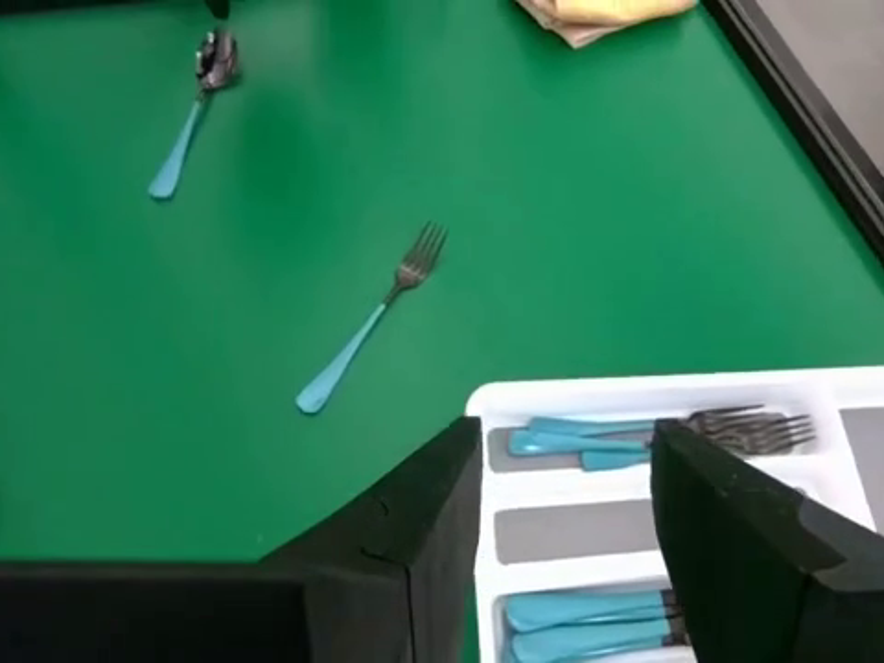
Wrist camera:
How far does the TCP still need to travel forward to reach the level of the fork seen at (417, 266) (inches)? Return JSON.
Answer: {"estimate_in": 14.2}
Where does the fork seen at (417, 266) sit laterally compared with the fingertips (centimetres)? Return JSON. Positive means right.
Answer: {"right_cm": -8.3}
